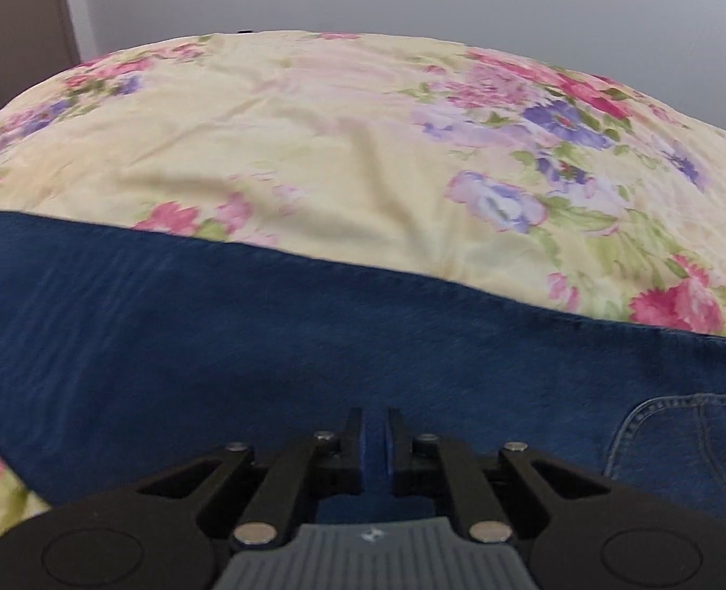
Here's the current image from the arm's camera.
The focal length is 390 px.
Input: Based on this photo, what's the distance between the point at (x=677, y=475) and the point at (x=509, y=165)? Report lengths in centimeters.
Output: About 27.7 cm.
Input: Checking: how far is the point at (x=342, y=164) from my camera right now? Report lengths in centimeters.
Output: Depth: 32.8 cm.
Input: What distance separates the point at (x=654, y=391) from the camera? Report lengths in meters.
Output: That's 0.189 m.
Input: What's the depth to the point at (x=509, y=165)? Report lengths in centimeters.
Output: Depth: 32.5 cm.
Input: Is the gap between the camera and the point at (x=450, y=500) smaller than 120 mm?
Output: yes
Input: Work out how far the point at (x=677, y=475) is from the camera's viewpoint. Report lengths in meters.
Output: Estimated at 0.153 m.
